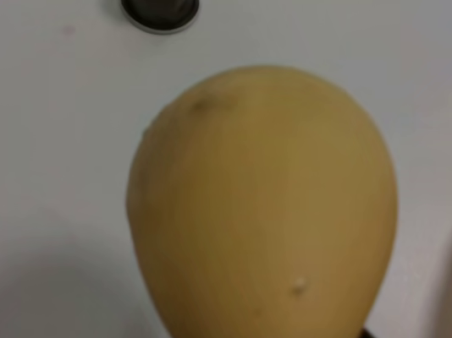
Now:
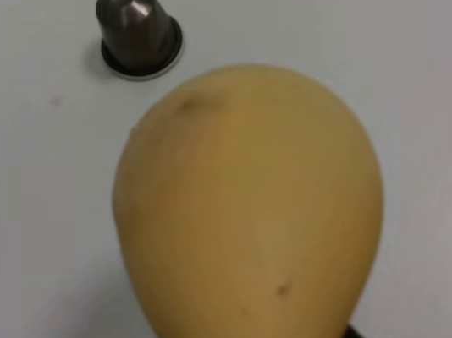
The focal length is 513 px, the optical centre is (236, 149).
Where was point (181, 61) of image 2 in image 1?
[194, 26]
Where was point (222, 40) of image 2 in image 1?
[233, 18]
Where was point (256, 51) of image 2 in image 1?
[262, 36]
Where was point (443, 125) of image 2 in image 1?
[402, 139]
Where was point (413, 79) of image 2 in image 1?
[386, 96]
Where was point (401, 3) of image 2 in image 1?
[389, 29]
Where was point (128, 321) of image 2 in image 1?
[112, 245]
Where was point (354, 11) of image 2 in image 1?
[350, 24]
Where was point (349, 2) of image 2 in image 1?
[347, 16]
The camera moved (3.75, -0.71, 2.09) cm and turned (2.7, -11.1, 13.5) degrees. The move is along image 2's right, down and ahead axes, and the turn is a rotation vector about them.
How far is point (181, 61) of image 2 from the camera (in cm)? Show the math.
In image 1: (194, 26)
Lens distortion: small
Corrected for the turn = (194, 26) rotated by (-2.7, 11.1, -13.5) degrees = (268, 53)
Disparity in x = 268 − 181 = 87 px
Pixels from centre = 268 − 236 = 32 px
Depth = (focal length × move right − pixels from centre × move ahead) ÷ disparity = (513 × 3.75 − 32 × 2.09) ÷ 87 = (1923.75 − 66.88) ÷ 87 = 1856.87 ÷ 87 = 21.3 cm
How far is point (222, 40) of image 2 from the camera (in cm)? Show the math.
In image 1: (233, 18)
Lens distortion: small
Corrected for the turn = (233, 18) rotated by (-2.7, 11.1, -13.5) degrees = (304, 35)
Disparity in x = 304 − 222 = 82 px
Pixels from centre = 304 − 236 = 68 px
Depth = (focal length × move right − pixels from centre × move ahead) ÷ disparity = (513 × 3.75 − 68 × 2.09) ÷ 82 = (1923.75 − 142.12) ÷ 82 = 1781.63 ÷ 82 = 21.7 cm
